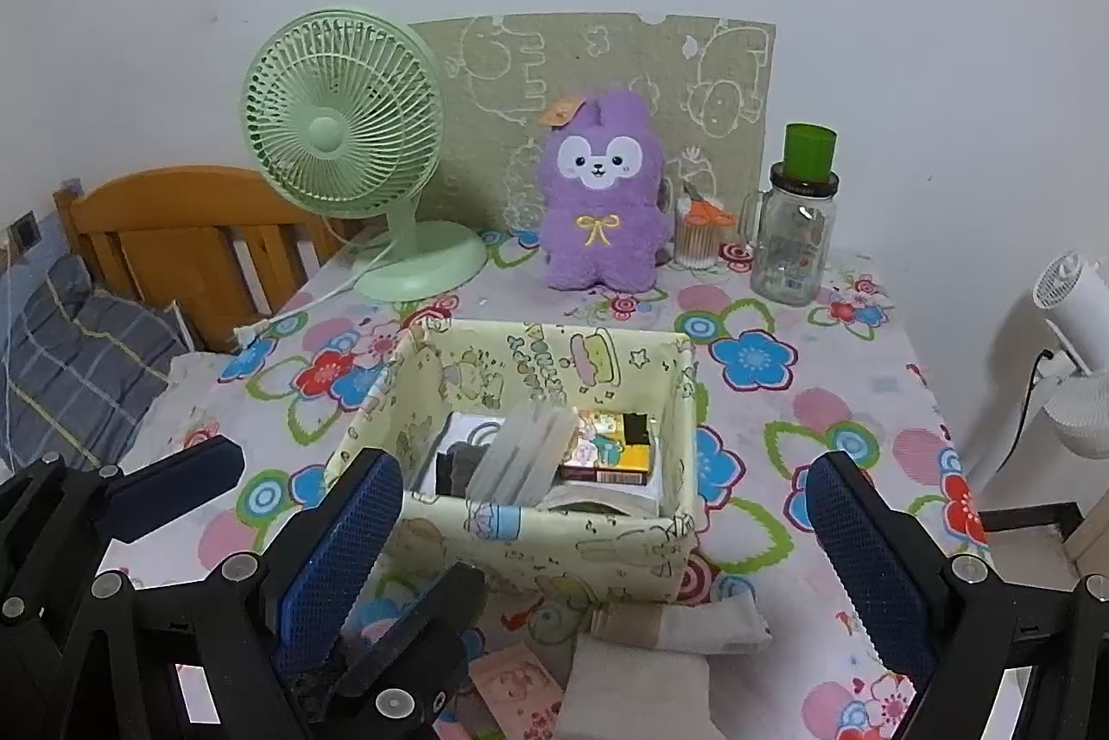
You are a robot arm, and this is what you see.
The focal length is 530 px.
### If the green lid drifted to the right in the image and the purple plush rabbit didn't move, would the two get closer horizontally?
no

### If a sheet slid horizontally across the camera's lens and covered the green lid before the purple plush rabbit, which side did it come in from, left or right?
right

